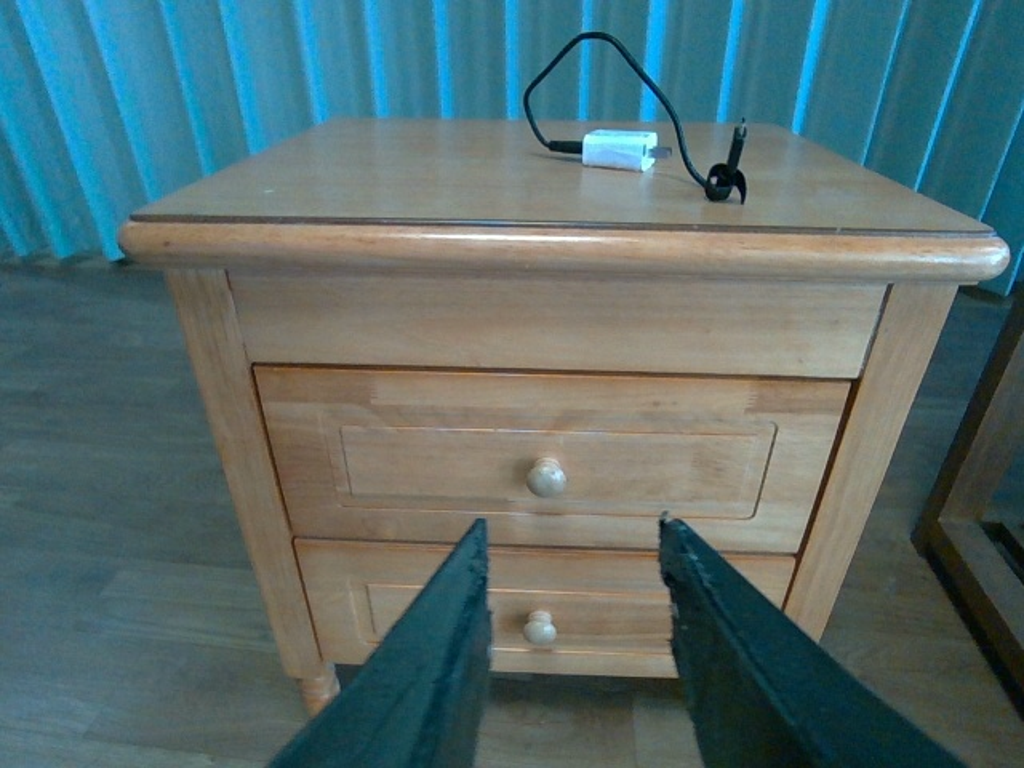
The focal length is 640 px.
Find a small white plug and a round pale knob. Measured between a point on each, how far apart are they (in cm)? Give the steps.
Small white plug: at (620, 152), depth ≈ 43.6 cm
Round pale knob: at (548, 474), depth ≈ 39.7 cm
Offset in the image plane ≈ 22.2 cm
Depth offset = 43.6 − 39.7 = 3.9 cm
Distance = √(offset in the image plane² + depth offset²) = √(22.2² + 3.9²) = 22.5 cm
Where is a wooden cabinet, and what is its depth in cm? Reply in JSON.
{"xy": [560, 240], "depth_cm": 32.1}
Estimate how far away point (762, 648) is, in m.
0.070
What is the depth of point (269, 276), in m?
0.345
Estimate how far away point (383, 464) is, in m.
0.417
